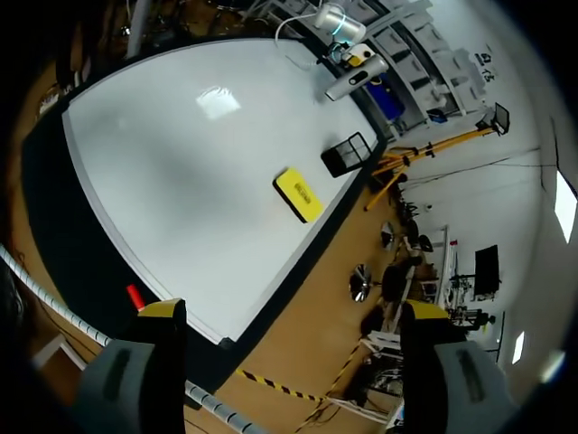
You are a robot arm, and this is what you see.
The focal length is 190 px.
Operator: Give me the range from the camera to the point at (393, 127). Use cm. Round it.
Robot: about 163 cm
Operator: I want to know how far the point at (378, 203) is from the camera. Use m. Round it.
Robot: about 2.16 m
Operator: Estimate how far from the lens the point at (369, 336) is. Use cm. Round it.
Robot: about 156 cm
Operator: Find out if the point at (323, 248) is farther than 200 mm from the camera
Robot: yes
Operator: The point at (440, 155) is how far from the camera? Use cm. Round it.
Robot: about 183 cm
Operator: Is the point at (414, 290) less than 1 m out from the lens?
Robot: no
